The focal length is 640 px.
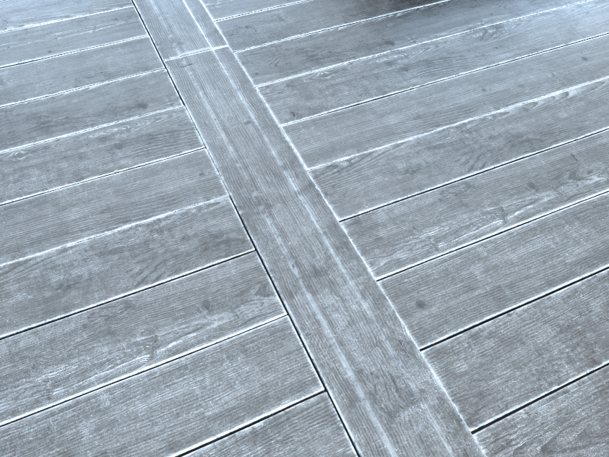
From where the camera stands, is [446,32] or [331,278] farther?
[446,32]

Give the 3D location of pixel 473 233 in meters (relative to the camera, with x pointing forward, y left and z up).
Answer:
(1.51, -0.39, -0.01)

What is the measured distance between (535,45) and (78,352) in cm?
159

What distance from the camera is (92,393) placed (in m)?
1.22

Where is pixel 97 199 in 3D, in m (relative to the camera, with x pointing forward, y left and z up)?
(1.49, 0.49, 0.07)

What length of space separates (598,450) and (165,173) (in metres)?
1.07

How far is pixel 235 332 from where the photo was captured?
1318 mm

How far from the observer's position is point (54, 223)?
1.44 metres

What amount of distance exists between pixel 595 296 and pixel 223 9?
135cm

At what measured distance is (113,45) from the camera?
6.04 feet

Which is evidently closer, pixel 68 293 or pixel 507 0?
pixel 68 293

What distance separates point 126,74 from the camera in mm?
1770

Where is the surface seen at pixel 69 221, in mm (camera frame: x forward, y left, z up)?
(1448, 538, 15)

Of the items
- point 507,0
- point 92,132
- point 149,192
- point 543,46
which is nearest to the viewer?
point 149,192

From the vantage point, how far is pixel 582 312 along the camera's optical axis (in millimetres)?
1404

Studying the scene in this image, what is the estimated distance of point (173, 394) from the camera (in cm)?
123

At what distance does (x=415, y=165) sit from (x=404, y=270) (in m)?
0.32

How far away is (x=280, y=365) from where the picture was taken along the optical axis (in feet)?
4.21

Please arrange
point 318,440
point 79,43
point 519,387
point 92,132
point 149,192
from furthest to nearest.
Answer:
1. point 79,43
2. point 92,132
3. point 149,192
4. point 519,387
5. point 318,440

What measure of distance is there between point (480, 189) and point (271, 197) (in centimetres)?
52

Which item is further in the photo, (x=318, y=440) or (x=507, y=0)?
(x=507, y=0)

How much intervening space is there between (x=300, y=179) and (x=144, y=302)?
1.58 feet

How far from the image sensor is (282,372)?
127 cm
